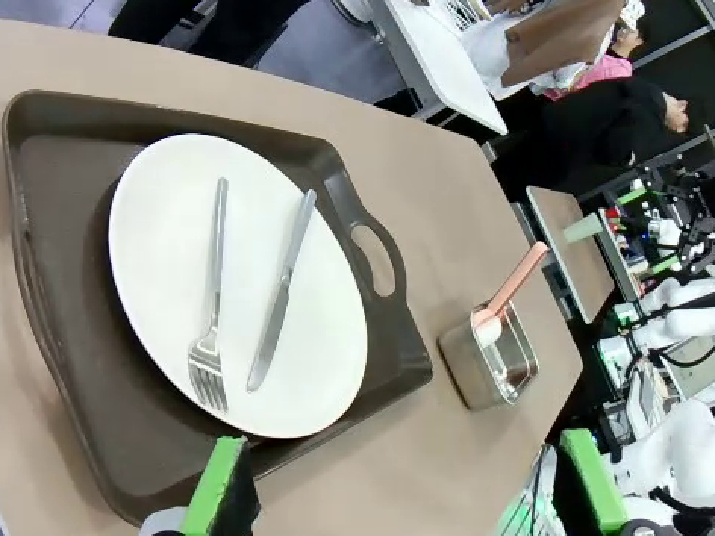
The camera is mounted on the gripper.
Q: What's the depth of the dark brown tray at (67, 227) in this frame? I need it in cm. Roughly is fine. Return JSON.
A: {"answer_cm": 33}
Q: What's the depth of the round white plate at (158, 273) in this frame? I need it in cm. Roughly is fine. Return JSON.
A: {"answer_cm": 36}
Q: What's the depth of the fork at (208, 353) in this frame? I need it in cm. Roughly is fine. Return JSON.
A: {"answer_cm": 36}
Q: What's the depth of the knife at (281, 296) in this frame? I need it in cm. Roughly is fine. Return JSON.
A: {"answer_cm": 45}
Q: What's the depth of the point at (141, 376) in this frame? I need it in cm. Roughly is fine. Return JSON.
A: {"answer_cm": 33}
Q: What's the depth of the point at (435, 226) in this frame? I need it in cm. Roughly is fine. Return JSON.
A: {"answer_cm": 82}
